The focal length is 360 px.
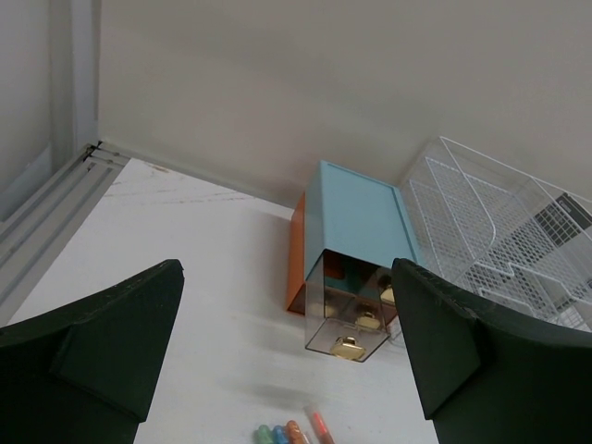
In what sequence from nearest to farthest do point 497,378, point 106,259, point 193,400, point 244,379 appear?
point 497,378 < point 193,400 < point 244,379 < point 106,259

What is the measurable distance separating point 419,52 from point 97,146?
2.005 feet

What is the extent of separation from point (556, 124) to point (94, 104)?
33.55 inches

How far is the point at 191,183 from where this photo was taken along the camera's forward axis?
0.69 meters

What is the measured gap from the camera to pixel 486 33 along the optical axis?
564 millimetres

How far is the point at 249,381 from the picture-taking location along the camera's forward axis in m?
0.45

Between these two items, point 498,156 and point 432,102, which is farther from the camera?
point 498,156

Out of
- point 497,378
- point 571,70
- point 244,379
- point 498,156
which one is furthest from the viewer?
point 498,156

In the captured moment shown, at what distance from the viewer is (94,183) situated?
61.1 centimetres

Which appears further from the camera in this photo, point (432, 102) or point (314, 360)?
point (432, 102)

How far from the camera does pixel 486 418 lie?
76mm

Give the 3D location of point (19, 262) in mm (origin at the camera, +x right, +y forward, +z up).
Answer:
(-359, 460, -45)

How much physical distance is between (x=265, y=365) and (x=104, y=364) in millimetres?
410

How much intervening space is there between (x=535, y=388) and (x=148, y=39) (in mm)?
684

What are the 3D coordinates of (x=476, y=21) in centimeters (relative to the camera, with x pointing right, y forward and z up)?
(27.5, 55.4, 31.8)

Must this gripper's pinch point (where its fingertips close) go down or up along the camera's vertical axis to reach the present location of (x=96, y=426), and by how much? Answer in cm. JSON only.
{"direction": "down", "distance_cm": 3.3}

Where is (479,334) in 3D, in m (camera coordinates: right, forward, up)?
(0.038, 0.076, -0.023)

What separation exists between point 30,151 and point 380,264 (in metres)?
0.65

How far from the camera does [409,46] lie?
0.58 metres

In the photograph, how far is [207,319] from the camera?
492 mm

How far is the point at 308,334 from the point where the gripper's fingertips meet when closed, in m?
0.29

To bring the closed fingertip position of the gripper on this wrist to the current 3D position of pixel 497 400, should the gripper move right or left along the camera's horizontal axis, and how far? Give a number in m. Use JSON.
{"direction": "right", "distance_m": 0.045}

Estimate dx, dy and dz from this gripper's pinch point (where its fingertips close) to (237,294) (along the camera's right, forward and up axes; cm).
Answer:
(-8.6, 39.1, -8.4)

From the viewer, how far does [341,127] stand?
2.211ft

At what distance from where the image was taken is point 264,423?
41.9 cm

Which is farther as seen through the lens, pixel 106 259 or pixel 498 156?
pixel 498 156

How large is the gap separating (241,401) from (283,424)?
2.20 inches
